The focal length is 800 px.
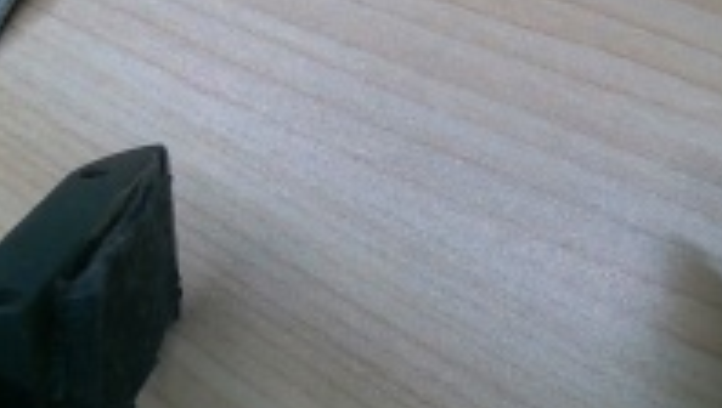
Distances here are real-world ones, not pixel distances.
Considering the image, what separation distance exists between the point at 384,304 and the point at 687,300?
39 millimetres

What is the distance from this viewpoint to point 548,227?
4.24 inches

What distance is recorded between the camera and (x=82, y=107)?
12.0 centimetres

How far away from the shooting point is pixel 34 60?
0.405ft

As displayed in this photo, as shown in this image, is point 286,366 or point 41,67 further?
point 41,67

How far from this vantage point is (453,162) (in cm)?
11.2

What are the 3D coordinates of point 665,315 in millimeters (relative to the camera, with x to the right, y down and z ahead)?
(39, 14, 102)

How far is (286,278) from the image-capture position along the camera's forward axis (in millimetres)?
106

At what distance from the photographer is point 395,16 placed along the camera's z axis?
0.124 metres

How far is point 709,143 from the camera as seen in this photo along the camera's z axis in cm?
11.1

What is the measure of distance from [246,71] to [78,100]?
0.026 m

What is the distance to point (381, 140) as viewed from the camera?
0.114m

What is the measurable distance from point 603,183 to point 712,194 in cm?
1.5

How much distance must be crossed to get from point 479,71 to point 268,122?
0.107ft

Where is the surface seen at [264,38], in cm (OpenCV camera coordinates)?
(-1.5, -2.6, 12.3)

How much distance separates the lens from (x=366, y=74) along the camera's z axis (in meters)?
0.119

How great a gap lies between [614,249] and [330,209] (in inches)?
1.52

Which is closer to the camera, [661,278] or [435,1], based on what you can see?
[661,278]

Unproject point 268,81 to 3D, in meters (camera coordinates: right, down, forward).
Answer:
(-0.014, -0.019, 0.120)

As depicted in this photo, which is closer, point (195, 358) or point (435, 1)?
point (195, 358)
